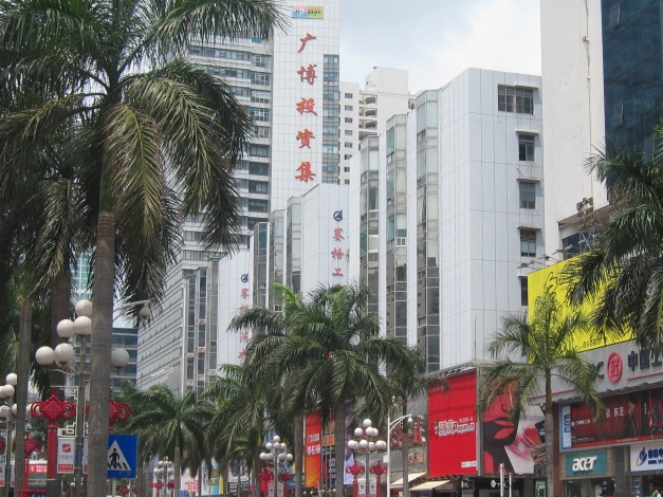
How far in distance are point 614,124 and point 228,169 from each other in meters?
40.3

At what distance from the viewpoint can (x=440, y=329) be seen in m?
74.3

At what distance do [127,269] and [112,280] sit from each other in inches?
138

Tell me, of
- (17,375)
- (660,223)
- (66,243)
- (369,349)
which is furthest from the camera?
(369,349)

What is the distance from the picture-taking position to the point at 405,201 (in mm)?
79438

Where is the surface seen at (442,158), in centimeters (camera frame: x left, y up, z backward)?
(-689, 562, -7518)

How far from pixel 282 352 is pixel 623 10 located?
24327 mm

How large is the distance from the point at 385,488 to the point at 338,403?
31468mm

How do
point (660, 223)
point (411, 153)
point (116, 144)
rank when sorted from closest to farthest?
point (116, 144) < point (660, 223) < point (411, 153)

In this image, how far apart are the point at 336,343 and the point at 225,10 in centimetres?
2957

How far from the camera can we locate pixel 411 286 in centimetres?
7826

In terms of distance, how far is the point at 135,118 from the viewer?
20166 mm

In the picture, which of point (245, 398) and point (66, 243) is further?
point (245, 398)

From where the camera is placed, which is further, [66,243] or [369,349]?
[369,349]

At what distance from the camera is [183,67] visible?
22.0m

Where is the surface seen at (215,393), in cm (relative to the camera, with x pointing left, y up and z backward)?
(760, -953, -8062)

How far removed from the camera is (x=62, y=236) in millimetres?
23855

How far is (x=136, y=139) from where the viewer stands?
782 inches

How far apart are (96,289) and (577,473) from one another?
41462 millimetres

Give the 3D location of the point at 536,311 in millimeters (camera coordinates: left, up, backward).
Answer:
(-8475, -2606, -49875)

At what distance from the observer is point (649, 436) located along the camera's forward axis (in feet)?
167

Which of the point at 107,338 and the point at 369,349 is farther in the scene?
the point at 369,349

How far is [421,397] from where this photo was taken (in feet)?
249
